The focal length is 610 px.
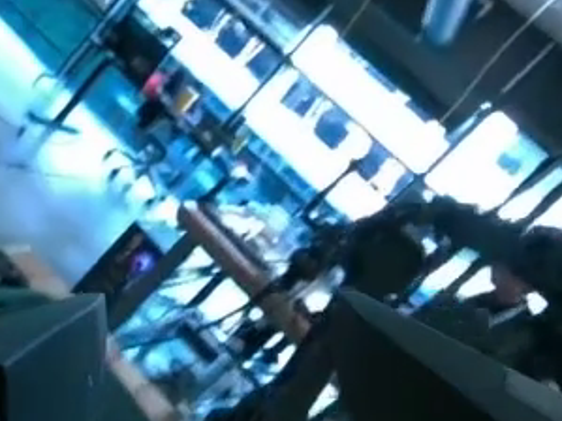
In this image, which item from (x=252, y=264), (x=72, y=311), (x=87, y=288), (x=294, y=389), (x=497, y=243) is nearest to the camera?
(x=72, y=311)

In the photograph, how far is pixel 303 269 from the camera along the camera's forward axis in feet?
6.426

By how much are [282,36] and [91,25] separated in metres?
1.486

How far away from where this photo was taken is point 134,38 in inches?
177.44

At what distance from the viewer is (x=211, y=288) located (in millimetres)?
3140

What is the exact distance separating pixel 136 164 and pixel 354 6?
1.999m

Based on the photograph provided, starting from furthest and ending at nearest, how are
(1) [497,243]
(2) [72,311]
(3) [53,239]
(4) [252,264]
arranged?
(3) [53,239], (4) [252,264], (1) [497,243], (2) [72,311]

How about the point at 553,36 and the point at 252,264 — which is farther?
the point at 553,36

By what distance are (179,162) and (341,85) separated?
1.301 meters

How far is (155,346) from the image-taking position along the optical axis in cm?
264.9

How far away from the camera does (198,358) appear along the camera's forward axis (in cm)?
276.4

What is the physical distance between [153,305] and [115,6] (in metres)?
2.707

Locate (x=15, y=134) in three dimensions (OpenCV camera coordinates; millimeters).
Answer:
(-1769, -513, 3837)

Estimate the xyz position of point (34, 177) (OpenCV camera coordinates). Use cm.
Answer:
(-150.0, -20.2, 352.2)

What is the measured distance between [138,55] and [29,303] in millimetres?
4176

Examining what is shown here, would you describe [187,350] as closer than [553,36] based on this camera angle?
Yes

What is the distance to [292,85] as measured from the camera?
4.554 m

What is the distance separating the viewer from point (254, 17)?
4.595 m

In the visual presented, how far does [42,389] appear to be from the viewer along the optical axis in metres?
0.065

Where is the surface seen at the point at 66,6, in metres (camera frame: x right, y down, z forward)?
(-1.690, -1.619, 4.602)

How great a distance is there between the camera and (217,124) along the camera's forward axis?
448.0 cm

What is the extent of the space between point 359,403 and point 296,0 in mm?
4804

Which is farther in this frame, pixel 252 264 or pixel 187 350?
pixel 187 350
